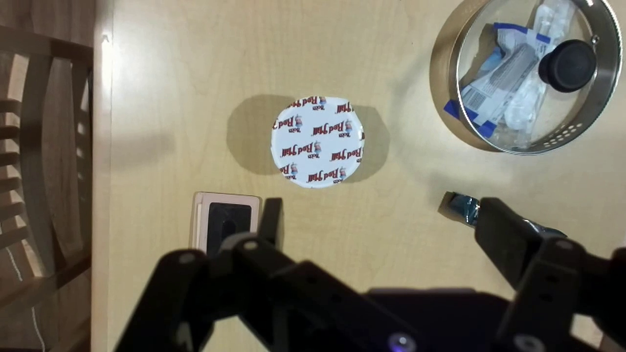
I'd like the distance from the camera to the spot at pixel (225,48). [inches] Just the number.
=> 16.7
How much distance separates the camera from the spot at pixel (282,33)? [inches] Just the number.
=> 16.7
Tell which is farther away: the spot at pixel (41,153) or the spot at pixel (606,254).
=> spot at pixel (41,153)
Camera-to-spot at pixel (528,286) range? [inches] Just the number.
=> 3.5
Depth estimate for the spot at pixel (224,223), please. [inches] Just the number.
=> 17.9
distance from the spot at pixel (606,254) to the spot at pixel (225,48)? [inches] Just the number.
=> 23.3
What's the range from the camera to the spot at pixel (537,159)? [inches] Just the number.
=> 18.9
